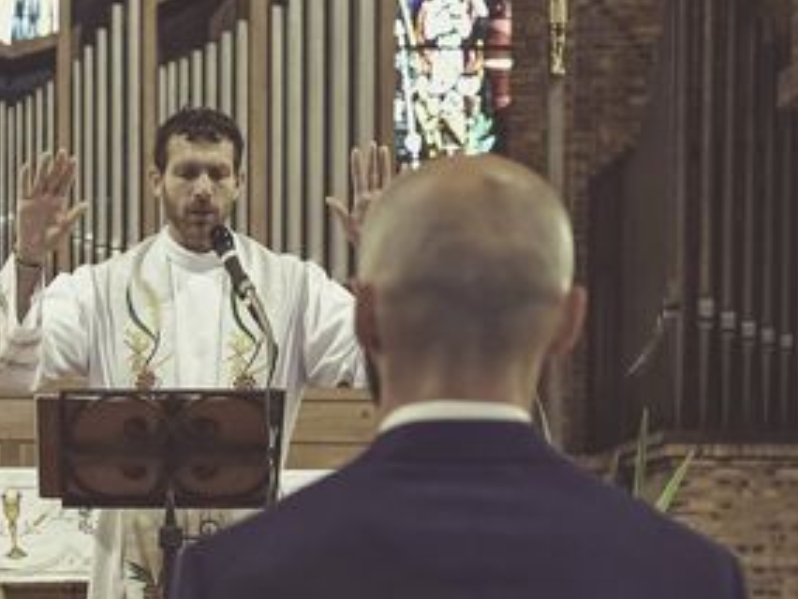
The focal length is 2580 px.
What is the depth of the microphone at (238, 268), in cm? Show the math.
Opposite edges: (222, 226), (256, 309)
Physical span across the line of sight ~ 16.1 cm
Span in pixels = sqrt((256 - 222)**2 + (309 - 226)**2) = 90 px
Depth = focal length * physical span / span in pixels = 2580 * 16.1 / 90 = 461.5 cm
